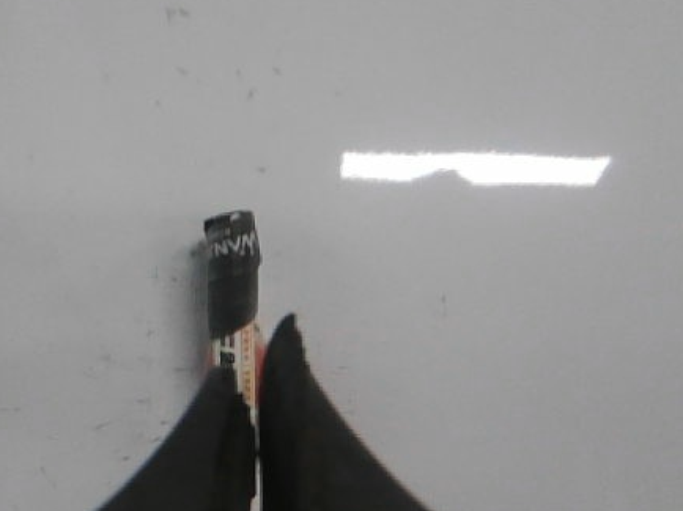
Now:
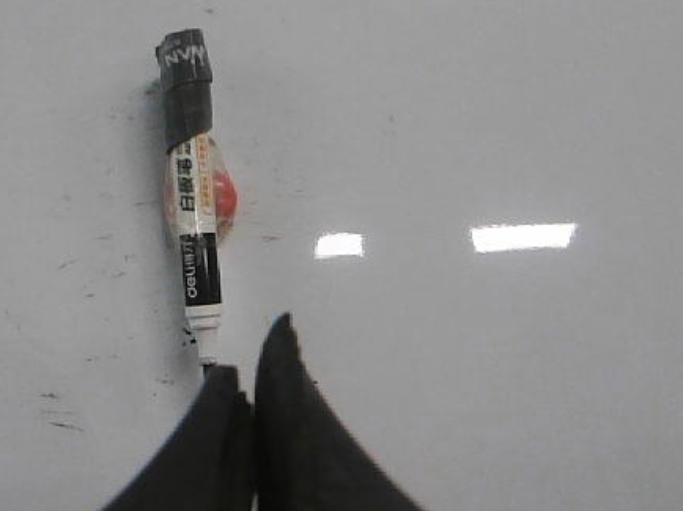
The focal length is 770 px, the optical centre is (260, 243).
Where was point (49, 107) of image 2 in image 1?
[90, 262]
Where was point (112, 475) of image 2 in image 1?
out of view
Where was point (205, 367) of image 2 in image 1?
out of view
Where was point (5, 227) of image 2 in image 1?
[42, 382]
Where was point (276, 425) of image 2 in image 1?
on the gripper
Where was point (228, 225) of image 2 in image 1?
hidden
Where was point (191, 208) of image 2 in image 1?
hidden
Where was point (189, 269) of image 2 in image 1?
hidden
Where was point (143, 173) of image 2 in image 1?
[184, 337]
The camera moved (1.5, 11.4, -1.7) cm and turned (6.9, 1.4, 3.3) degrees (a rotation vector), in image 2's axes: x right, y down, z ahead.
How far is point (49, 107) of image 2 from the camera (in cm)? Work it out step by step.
In image 1: (90, 262)
Lens distortion: small
Corrected for the turn = (90, 262) rotated by (-6.9, -1.4, -3.3) degrees = (72, 366)
Shift in y = 366 - 107 = 259 px
Pixels from centre = 366 - 243 = 123 px
Depth = (focal length · move down - pixels from centre · move ahead) / shift = (770 · 11.4 - 123 · (-1.7)) / 259 = (8778 - (-209.1)) / 259 = 8987.1 / 259 = 34.7 cm
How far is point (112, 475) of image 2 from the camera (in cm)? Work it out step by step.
In image 1: out of view, so can't triangulate
Depth ≈ 33.0 cm
